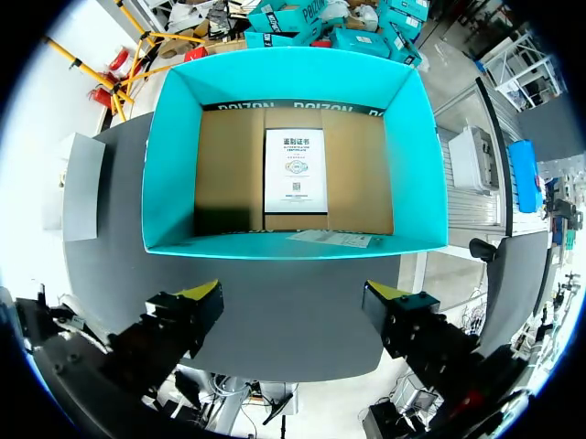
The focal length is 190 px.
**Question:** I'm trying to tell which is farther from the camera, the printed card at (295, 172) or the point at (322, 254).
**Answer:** the printed card at (295, 172)

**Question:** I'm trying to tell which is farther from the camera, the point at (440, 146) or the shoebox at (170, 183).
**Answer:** the shoebox at (170, 183)

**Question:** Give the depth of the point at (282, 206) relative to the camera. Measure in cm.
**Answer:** ~34.5 centimeters

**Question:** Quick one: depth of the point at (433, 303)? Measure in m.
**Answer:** ~0.067 meters

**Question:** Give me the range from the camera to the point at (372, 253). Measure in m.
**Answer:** ~0.190 meters

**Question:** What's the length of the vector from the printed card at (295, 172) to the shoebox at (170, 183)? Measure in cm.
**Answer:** ~21.7 centimeters

